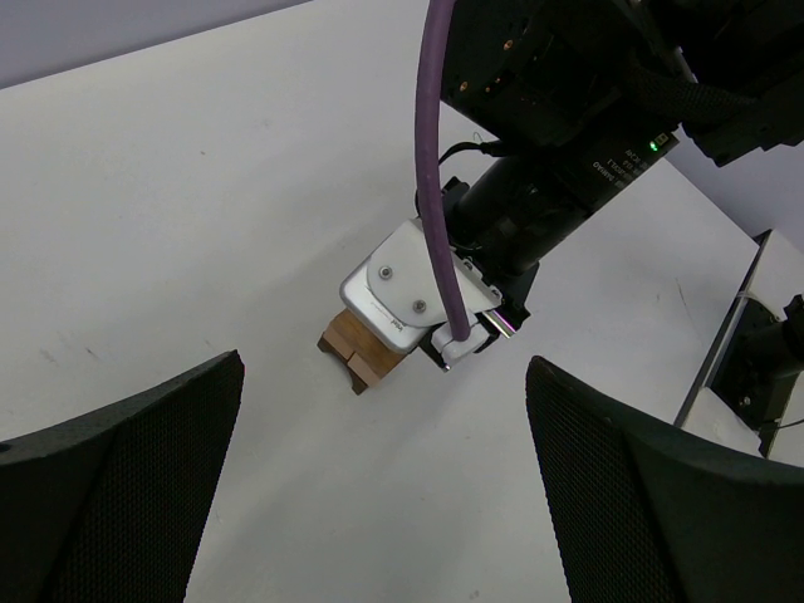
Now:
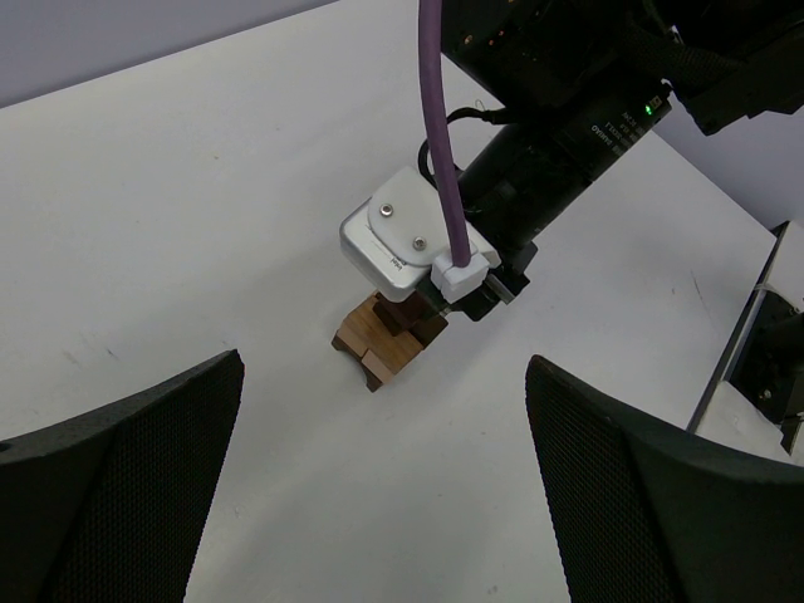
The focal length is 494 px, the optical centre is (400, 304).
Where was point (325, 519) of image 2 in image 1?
[308, 523]
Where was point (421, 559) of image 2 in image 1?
[403, 564]
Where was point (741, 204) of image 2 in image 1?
[726, 211]
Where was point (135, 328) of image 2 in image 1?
[116, 326]
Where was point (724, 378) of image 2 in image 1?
[705, 385]
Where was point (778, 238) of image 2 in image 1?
[760, 246]
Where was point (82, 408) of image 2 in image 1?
[60, 409]
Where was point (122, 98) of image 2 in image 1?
[107, 89]
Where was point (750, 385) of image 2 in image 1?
[731, 391]
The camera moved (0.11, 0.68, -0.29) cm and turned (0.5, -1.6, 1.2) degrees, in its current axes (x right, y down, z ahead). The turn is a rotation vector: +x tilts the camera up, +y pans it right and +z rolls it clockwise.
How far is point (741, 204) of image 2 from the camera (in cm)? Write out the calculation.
Same point in image 1: (726, 211)
Lens distortion: small
Corrected for the turn = (726, 211) rotated by (-0.5, 1.6, -1.2) degrees = (744, 207)
Parallax in x = 744 - 741 = 3 px, too small to triangulate
Depth by eye ≈ 80.4 cm
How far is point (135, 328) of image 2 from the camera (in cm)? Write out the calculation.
Same point in image 1: (116, 326)
Lens distortion: small
Corrected for the turn = (116, 326) rotated by (-0.5, 1.6, -1.2) degrees = (134, 336)
Parallax in y = 336 - 328 = 8 px, too small to triangulate
Depth by eye ≈ 40.3 cm
